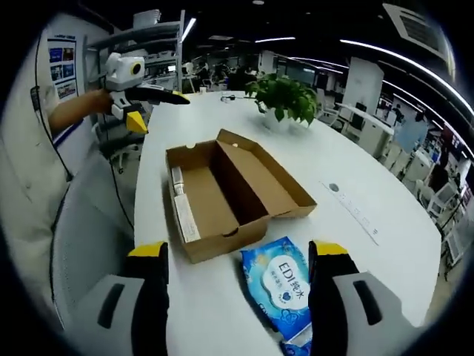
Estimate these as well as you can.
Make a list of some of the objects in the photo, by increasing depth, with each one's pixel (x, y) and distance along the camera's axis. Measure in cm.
blue wet wipes pack: [276, 273]; 22.2 cm
white small box: [189, 228]; 25.2 cm
brown cardboard box: [233, 187]; 38.1 cm
green potted plant: [283, 99]; 61.2 cm
white office chair: [329, 116]; 270.2 cm

